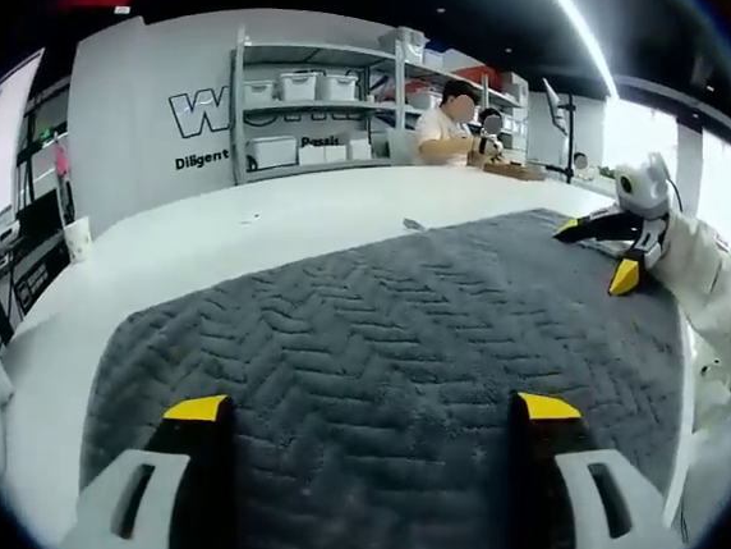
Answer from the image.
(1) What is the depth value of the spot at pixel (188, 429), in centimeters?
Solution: about 7.1 centimeters
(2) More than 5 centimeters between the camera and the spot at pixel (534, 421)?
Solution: yes
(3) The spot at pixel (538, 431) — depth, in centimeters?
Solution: about 6.6 centimeters
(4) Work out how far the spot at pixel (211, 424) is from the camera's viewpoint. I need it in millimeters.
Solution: about 76 millimeters
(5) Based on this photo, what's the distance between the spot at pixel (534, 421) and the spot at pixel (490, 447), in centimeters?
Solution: about 1.9 centimeters
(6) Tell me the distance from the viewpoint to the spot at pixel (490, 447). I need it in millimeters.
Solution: about 75 millimeters
